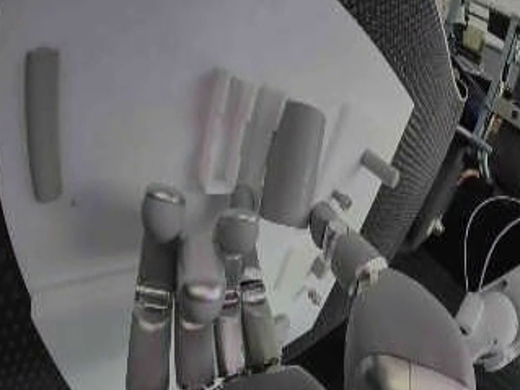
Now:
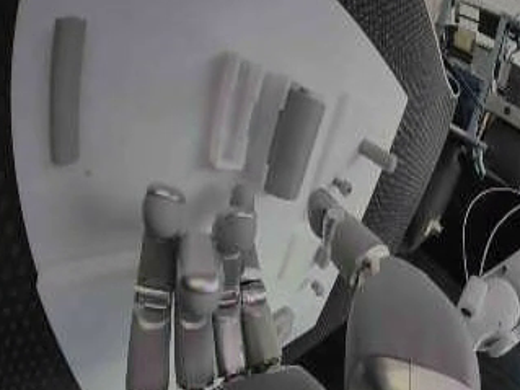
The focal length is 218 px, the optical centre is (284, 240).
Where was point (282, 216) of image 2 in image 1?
[279, 229]
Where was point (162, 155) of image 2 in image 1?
[150, 179]
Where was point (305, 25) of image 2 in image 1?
[304, 33]
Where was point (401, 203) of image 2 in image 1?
[403, 207]
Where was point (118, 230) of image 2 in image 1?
[109, 253]
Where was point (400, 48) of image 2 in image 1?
[407, 53]
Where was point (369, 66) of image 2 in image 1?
[373, 74]
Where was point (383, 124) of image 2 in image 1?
[386, 135]
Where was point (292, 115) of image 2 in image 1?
[287, 135]
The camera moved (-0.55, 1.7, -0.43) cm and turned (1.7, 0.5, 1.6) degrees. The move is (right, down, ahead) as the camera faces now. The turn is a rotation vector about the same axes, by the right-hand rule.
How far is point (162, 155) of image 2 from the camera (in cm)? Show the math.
Match in image 1: (150, 179)
Lens distortion: too large to triangulate
Depth by eye: about 10.9 cm
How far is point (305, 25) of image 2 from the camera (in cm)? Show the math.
Match in image 1: (304, 33)
Lens distortion: too large to triangulate
Depth by eye: about 12.3 cm
